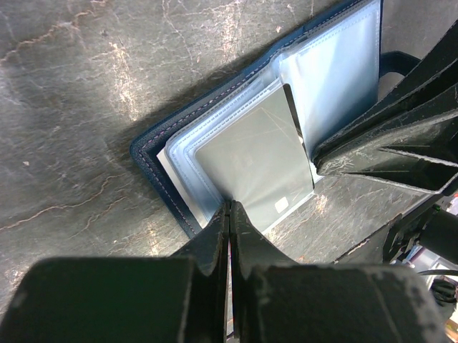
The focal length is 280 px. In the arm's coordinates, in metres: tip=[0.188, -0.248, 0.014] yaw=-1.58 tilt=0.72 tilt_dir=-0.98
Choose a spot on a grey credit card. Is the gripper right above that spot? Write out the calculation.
Grey credit card: at (255, 162)
Going straight down, the gripper lands at: (220, 201)
Error right in the image ≈ 0.016 m
Error up in the image ≈ 0.024 m
Image right, in the arm's axes = (cos(yaw), sin(yaw)) = (cos(-1.58), sin(-1.58)) = (-0.009, -1.000)
Image up, in the arm's axes = (-sin(yaw), cos(yaw)) = (1.000, -0.009)
Move = error right · image right + error up · image up = 0.016 · (-0.009, -1.000) + 0.024 · (1.000, -0.009) = (0.024, -0.016) m
Goal = tip + move = (0.188, -0.248) + (0.024, -0.016) = (0.212, -0.264) m
Distance to move = √(0.024² + (-0.016)²) = 0.029 m
Lined up (within 0.02 m)? 0.029 ≥ 0.02, so no
